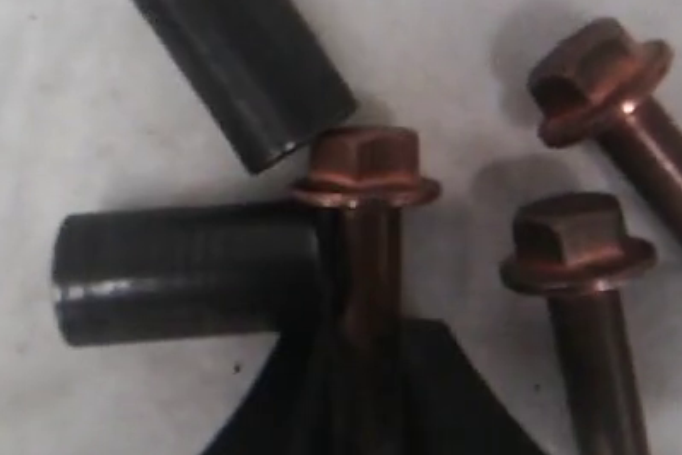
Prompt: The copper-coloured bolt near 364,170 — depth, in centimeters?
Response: The camera is 10.1 cm from the copper-coloured bolt near 364,170.

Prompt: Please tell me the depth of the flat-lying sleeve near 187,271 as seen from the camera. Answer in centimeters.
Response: I'd estimate 10.1 cm.

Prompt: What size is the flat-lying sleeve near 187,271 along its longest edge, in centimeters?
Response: It measures roughly 3.2 cm.

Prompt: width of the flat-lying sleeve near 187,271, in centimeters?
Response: Maybe 1.6 cm.

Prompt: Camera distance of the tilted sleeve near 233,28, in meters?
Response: About 0.100 m.

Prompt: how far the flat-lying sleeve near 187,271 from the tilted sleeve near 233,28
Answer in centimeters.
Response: The distance is about 3.0 cm.

